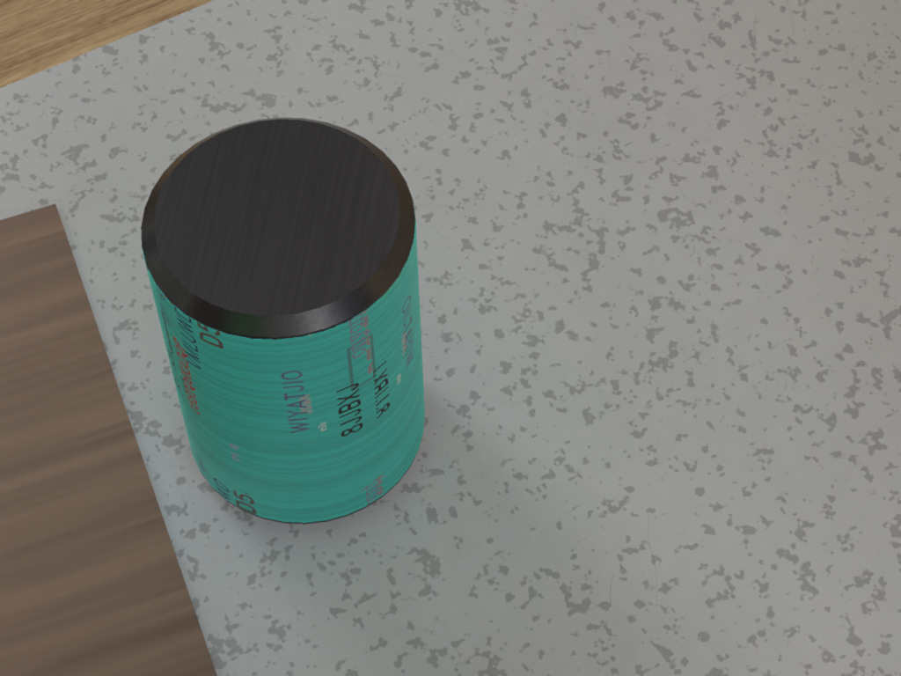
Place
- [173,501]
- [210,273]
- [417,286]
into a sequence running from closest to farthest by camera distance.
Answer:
1. [210,273]
2. [417,286]
3. [173,501]

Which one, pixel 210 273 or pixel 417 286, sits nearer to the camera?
pixel 210 273

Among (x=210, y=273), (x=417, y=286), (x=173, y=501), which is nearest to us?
(x=210, y=273)

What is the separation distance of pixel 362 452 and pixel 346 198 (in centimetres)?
8.2

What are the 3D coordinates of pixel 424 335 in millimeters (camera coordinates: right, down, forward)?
(-8, -1, 634)

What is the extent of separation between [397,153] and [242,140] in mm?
143

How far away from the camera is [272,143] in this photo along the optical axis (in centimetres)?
53.8

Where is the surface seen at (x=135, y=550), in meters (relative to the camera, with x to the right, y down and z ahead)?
(-0.095, 0.064, 0.590)

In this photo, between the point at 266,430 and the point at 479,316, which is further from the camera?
the point at 479,316

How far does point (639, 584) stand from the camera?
22.98 inches

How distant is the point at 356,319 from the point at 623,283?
15.5cm

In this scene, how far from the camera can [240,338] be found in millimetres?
509

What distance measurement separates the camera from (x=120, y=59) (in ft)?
2.30

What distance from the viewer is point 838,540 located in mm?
591

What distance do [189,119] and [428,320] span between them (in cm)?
12.0

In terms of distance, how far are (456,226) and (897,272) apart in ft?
0.48

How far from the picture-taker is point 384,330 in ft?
1.73

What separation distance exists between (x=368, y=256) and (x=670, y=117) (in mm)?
202

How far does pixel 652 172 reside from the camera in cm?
67.0

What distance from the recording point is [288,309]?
0.51 meters

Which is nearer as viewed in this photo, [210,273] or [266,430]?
[210,273]

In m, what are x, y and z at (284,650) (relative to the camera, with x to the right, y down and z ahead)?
(-0.049, 0.091, 0.573)

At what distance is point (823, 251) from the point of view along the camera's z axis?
0.65m
